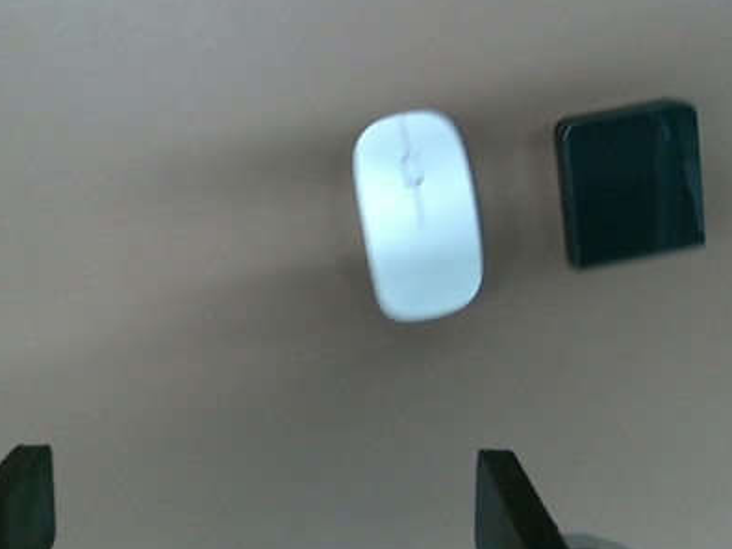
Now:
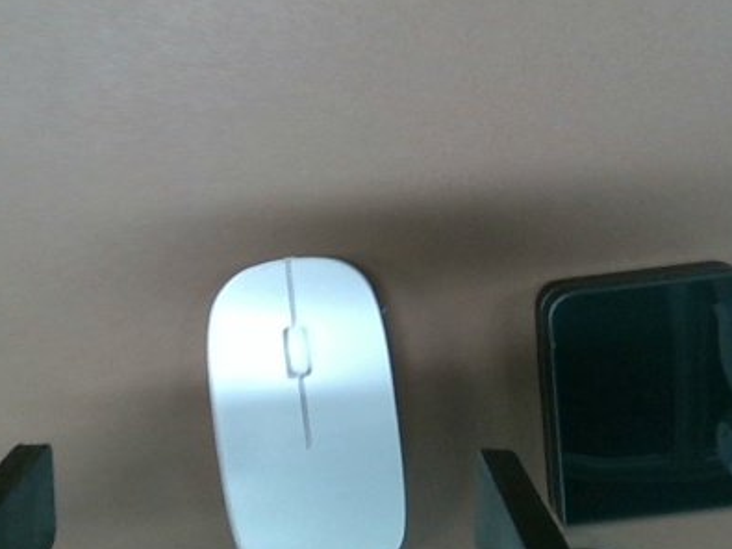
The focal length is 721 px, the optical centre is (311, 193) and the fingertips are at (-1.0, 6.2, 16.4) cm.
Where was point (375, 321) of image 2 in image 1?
[457, 146]
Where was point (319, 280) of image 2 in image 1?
[421, 124]
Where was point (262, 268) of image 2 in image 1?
[383, 121]
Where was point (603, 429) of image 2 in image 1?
[600, 206]
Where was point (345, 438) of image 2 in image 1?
[443, 221]
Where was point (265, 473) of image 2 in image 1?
[395, 248]
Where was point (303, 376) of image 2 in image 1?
[416, 186]
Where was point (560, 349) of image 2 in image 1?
[572, 160]
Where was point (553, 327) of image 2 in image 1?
[567, 145]
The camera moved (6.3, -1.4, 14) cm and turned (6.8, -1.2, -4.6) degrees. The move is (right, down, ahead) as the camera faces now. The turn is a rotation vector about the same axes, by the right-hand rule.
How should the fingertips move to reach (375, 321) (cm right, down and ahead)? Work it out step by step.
In image 1: (457, 146)
Lens distortion: small
Corrected for the turn = (457, 146) rotated by (-6.8, 1.2, 4.6) degrees = (473, 244)
Shift in x = 473 - 375 = 98 px
Pixels from centre = 473 - 311 = 162 px
Depth = (focal length * move right - pixels from centre * move ahead) / shift = (721 * 6.3 - 162 * 14) / 98 = (4542.3 - 2268) / 98 = 2274.3 / 98 = 23.2 cm
Right of the camera = (x - centre x) * depth / focal length = (375 - 311) * 23.2 / 721 = 2.1 cm
Down from the camera = (y - centre y) * depth / focal length = (321 - 193) * 23.2 / 721 = 4.1 cm
From the fingertips = (right, down, depth) - fingertips = (2.1, 4.1, 23.2) - (-1.0, 6.2, 16.4) = (3.1, -2.1, 6.8) cm
Is that point where the fingertips would close? no
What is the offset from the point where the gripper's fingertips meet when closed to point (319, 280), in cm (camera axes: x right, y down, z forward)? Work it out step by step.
In image 1: (421, 124)
Lens distortion: small
Corrected for the turn = (421, 124) rotated by (-6.8, 1.2, 4.6) degrees = (438, 219)
Shift in x = 438 - 319 = 119 px
Pixels from centre = 438 - 311 = 127 px
Depth = (focal length * move right - pixels from centre * move ahead) / shift = (721 * 6.3 - 127 * 14) / 119 = (4542.3 - 1778) / 119 = 2764.3 / 119 = 23.2 cm
Right of the camera = (x - centre x) * depth / focal length = (319 - 311) * 23.2 / 721 = 0.3 cm
Down from the camera = (y - centre y) * depth / focal length = (280 - 193) * 23.2 / 721 = 2.8 cm
From the fingertips = (right, down, depth) - fingertips = (0.3, 2.8, 23.2) - (-1.0, 6.2, 16.4) = (1.3, -3.4, 6.8) cm
Is that point where the fingertips would close? no
